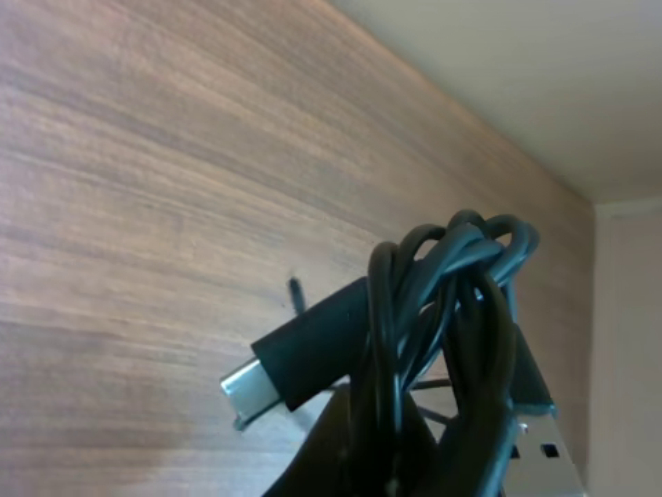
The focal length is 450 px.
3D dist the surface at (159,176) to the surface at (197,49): 12.1 centimetres
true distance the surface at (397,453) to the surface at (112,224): 33.5 centimetres
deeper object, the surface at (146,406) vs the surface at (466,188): the surface at (466,188)
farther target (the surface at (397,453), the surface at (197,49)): the surface at (197,49)
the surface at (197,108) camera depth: 39.7 centimetres
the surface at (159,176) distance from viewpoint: 37.3 centimetres
